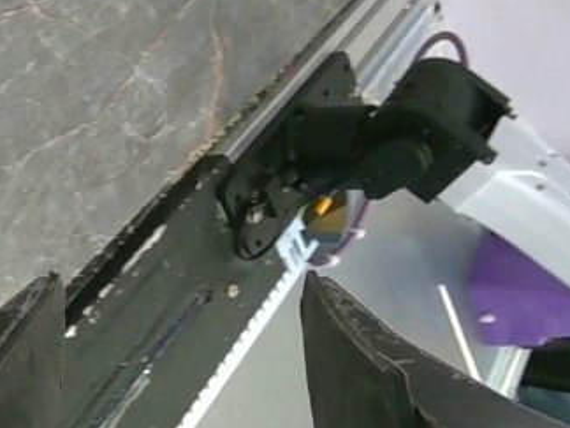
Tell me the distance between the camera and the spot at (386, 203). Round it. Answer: Approximately 28 in.
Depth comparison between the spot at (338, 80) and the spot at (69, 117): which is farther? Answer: The spot at (338, 80).
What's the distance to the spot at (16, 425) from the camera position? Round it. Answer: Approximately 4 in.
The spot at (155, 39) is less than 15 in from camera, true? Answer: Nope.
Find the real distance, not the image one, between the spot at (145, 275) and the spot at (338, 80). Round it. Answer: Approximately 10 in.
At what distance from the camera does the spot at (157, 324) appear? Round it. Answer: Approximately 19 in.
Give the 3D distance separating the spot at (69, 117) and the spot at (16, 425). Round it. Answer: Approximately 13 in.
